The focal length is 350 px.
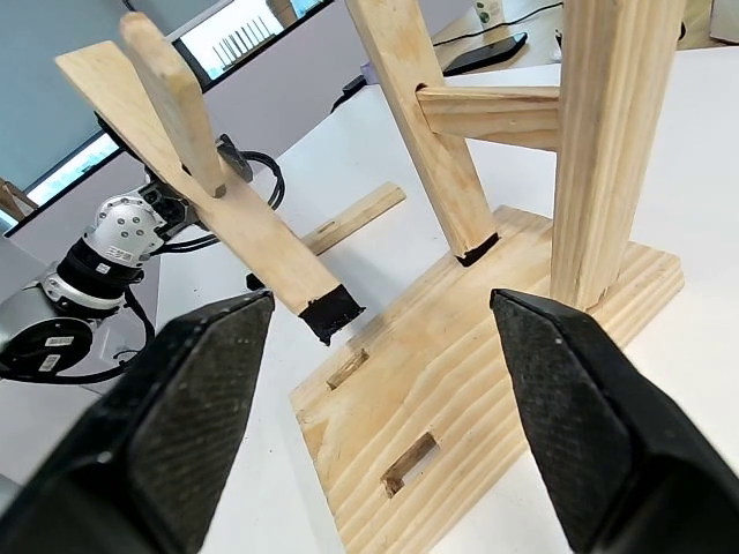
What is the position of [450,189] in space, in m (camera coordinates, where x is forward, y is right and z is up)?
(0.243, 0.053, 0.069)

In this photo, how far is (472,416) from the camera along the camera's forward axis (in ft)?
0.646

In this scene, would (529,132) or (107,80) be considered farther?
(107,80)

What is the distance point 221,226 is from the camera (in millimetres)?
229

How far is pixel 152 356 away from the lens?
62 millimetres

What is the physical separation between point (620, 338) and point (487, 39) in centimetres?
82.3

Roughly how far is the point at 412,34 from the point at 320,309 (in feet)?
0.558

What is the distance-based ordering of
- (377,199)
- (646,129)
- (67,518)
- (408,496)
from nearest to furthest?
(67,518)
(646,129)
(408,496)
(377,199)

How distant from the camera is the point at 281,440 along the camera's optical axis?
0.280 meters

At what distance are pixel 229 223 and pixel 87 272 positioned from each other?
0.192 meters

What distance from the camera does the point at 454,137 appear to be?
0.227 metres

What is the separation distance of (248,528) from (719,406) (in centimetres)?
28.3

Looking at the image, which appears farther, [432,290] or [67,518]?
[432,290]

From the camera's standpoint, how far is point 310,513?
0.225 metres

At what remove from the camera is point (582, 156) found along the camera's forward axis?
13.4 cm

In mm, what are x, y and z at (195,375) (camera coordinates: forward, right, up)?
(63, -32, -15)

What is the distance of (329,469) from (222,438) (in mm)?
166

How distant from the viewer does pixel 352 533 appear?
0.612ft

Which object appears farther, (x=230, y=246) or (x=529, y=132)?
(x=230, y=246)

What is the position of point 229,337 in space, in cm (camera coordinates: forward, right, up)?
(7.5, -3.1, -1.0)

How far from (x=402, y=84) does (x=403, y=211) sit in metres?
0.238

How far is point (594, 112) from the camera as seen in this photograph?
0.396ft

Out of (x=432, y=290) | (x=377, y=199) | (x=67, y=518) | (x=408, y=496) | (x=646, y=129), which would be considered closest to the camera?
(x=67, y=518)
